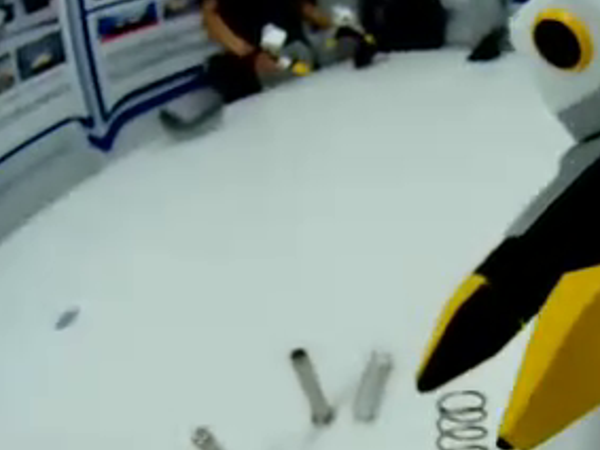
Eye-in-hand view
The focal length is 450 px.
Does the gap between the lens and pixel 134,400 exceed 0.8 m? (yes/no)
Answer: No.
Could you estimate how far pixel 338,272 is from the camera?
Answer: 0.41 m.
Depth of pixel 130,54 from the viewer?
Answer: 2.18 m.
